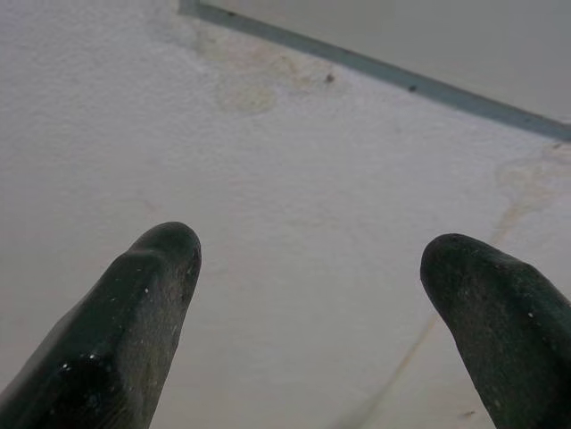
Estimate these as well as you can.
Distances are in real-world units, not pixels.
Please estimate how far the spot at pixel (302, 13) lies from the spot at pixel (58, 99).
=> 0.157m
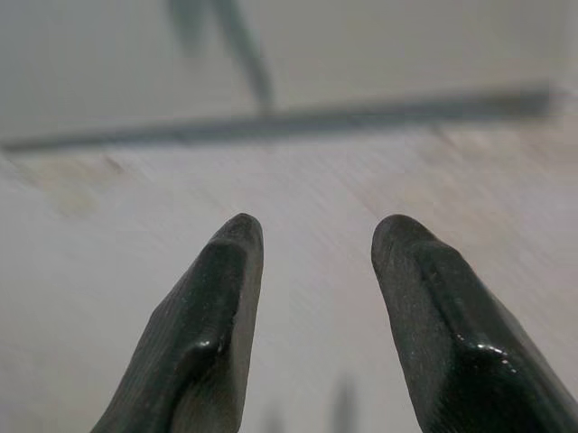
Please estimate how far the spot at pixel (425, 203) lies from the spot at pixel (314, 318).
=> 0.087m
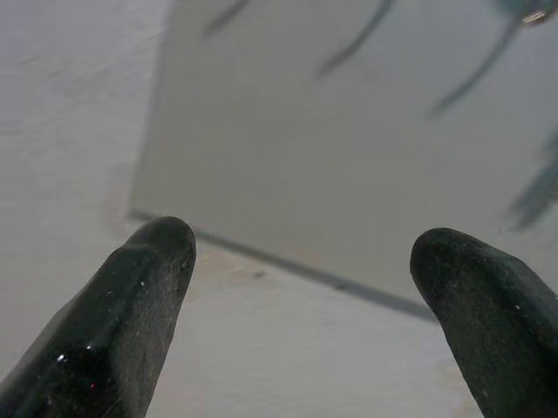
Please estimate how far the spot at pixel (473, 244) lies from the spot at pixel (546, 231).
=> 0.178m
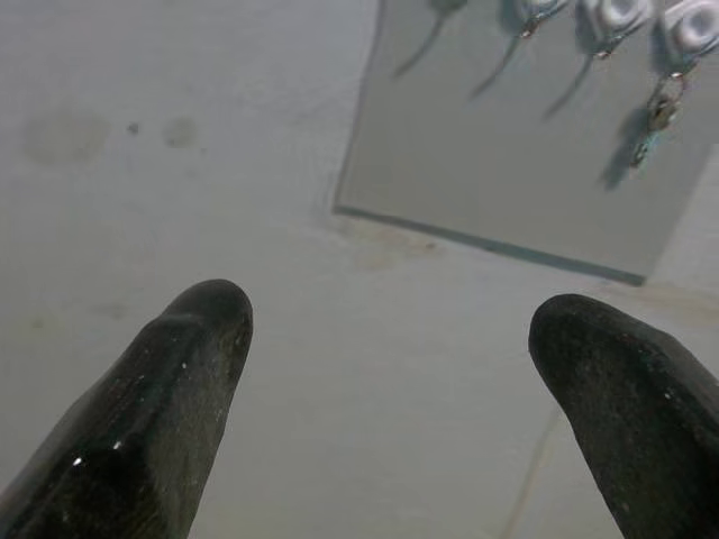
Please estimate how far the spot at pixel (207, 215) lies from the spot at pixel (305, 65).
=> 0.155m
